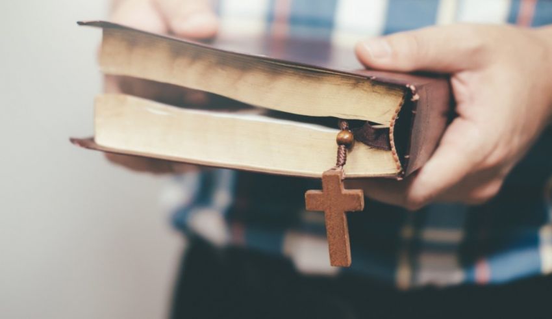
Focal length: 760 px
- how far away is the brown cord at <341, 147> from the camera in this shot
Use a full sentence.
- The depth of the brown cord at <341, 147> is 301mm.
- Estimate the actual length of the wooden cross pendant at <336, 212>. Use a full sentence.
- Taking its longest dimension, the wooden cross pendant at <336, 212> measures about 38mm.
- Please give distance of the open book at <272, 107> from the wooden cross pendant at <336, 212>. Use a full sentence.
- Measured point to point, the open book at <272, 107> and the wooden cross pendant at <336, 212> are 52mm apart.
- Any idea how wide the wooden cross pendant at <336, 212> is? Use a full sentence.
- The width of the wooden cross pendant at <336, 212> is 22mm.
- Edge to edge, how wide is the brown cord at <341, 147>? Use a full sentence.
- The brown cord at <341, 147> measures 3mm across.
- Guess how far the wooden cross pendant at <336, 212> is from the lens. Use a full sentence.
- The estimated depth of the wooden cross pendant at <336, 212> from the camera is 299mm.
